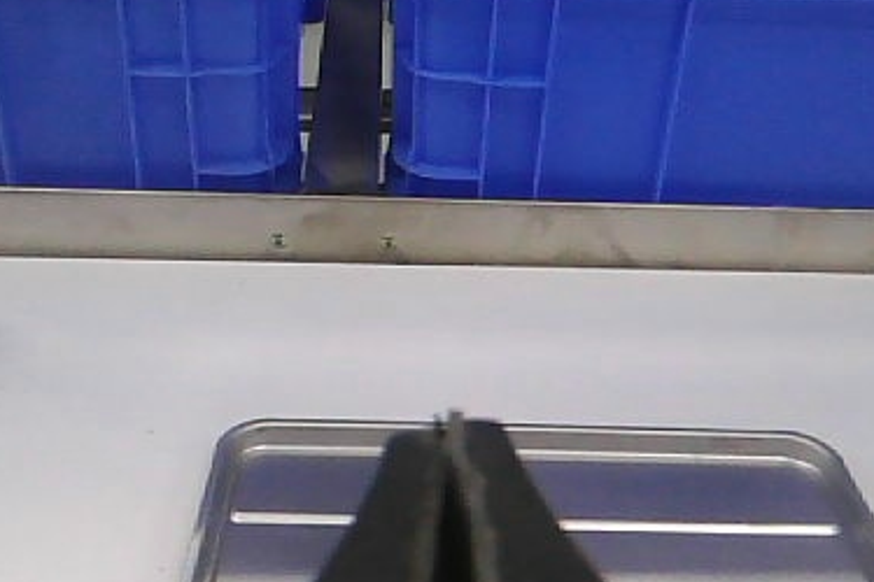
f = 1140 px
EE-frame delta to the silver-grey tray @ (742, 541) (inches) = right by 4.2, down by 7.3, forward by 9.5
